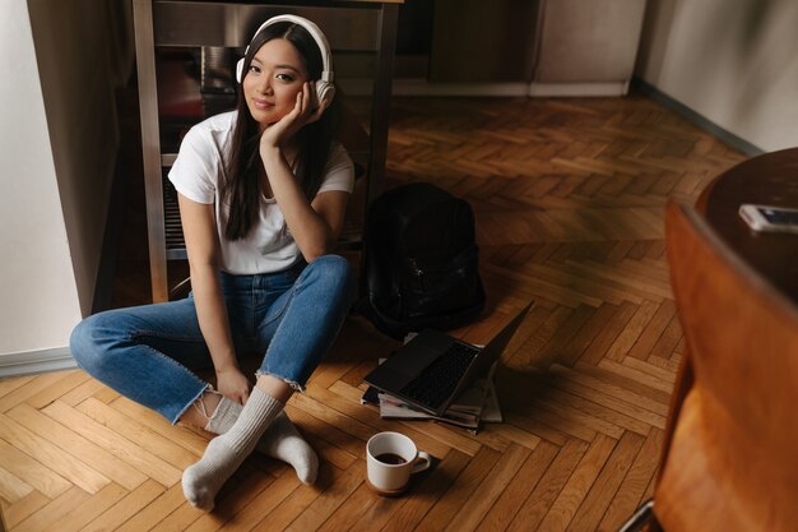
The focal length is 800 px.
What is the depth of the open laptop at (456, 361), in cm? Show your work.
Opposite edges: (408, 405), (532, 303)
Actual size ≈ 34.1 cm
Apparent size = sqrt((532 - 408)^2 + (405 - 303)^2) = 161 px
Distance from the camera = focal length * actual size / apparent size = 800 * 34.1 / 161 = 169.4 cm
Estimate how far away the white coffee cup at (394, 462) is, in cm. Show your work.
Opposite edges: (366, 462), (432, 462)
Actual size ≈ 12.0 cm
Apparent size = 432 - 366 = 66 px
Distance from the camera = focal length * actual size / apparent size = 800 * 12.0 / 66 = 145.5 cm
